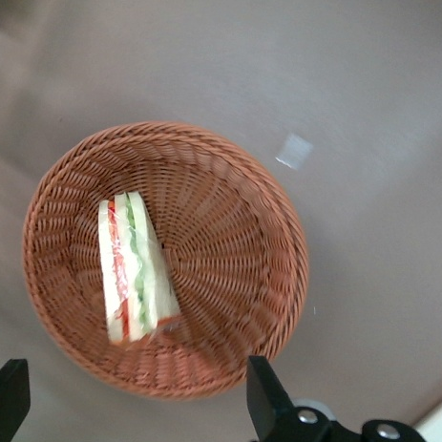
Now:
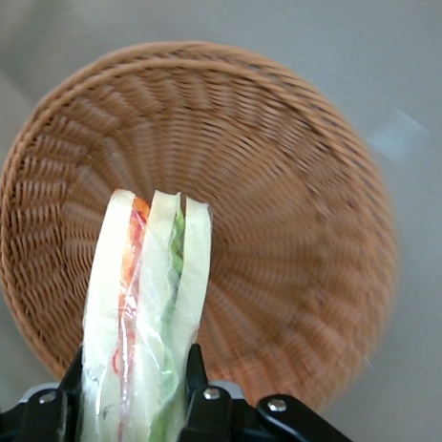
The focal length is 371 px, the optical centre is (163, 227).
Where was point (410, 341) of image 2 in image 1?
[339, 289]
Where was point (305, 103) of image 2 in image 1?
[221, 150]
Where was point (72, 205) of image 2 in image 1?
[76, 246]
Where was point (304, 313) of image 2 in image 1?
[262, 288]
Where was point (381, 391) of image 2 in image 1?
[329, 330]
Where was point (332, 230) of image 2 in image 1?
[265, 226]
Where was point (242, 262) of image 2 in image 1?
[209, 260]
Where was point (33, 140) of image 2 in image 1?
[41, 208]
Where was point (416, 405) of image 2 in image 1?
[354, 333]
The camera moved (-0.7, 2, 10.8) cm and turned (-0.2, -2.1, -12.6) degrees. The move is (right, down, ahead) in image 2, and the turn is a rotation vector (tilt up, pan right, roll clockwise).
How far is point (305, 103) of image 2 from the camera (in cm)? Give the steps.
In image 1: (221, 150)
Lens distortion: small
With the camera's turn undone = (221, 150) rotated by (0.2, 2.1, 12.6) degrees = (251, 164)
Disparity in y = 164 - 103 = 61 px
Pixels from centre = 164 - 227 = -63 px
Depth = (focal length * move down - pixels from centre * move ahead) / disparity = (371 * 2 - (-63) * 10.8) / 61 = (742 - (-680.4)) / 61 = 1422.4 / 61 = 23.3 cm
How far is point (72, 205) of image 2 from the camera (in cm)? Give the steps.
In image 1: (76, 246)
Lens distortion: small
With the camera's turn undone = (76, 246) rotated by (0.2, 2.1, 12.6) degrees = (88, 227)
Disparity in y = 227 - 205 = 22 px
Pixels from centre = 227 - 227 = 0 px
Depth = (focal length * move down - pixels from centre * move ahead) / disparity = (371 * 2 - 0 * 10.8) / 22 = (742 - 0) / 22 = 742 / 22 = 33.7 cm
